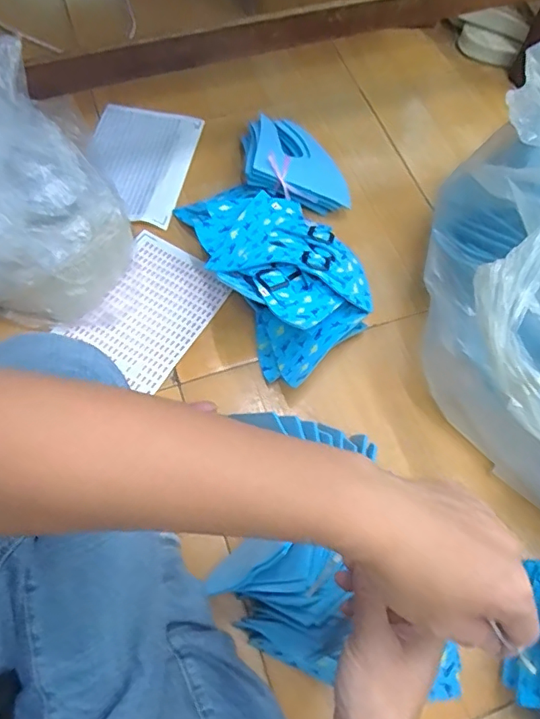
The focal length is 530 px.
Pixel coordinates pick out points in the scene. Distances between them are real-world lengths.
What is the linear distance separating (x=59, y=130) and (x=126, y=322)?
0.224m

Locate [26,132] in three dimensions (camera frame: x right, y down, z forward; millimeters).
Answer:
(-244, -228, 528)

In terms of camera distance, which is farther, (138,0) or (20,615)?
(138,0)

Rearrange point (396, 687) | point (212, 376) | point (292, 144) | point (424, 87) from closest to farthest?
point (396, 687) → point (212, 376) → point (292, 144) → point (424, 87)

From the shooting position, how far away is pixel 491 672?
19.48 inches

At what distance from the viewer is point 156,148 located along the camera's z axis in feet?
2.446

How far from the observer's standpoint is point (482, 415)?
0.575 m

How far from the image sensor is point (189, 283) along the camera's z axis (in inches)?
26.27

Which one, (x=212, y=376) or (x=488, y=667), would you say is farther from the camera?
(x=212, y=376)

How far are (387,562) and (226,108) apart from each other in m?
0.726

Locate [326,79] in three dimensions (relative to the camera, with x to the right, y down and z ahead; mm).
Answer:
(88, -439, 828)

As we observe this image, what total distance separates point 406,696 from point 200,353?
406 millimetres

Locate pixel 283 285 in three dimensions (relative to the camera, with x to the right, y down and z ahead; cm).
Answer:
(1.5, -8.0, 57.6)

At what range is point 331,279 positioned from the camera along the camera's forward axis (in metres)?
0.590

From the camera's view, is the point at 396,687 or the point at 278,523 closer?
the point at 278,523

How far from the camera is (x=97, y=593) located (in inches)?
15.39

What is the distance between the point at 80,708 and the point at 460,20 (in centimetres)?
104.9

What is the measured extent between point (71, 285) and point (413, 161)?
52.3 cm

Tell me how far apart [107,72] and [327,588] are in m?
0.564

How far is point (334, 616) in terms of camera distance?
40.6 centimetres

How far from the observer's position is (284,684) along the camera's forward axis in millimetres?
524

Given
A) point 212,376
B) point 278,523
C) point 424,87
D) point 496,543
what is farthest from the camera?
point 424,87

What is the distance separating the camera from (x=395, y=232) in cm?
71.5
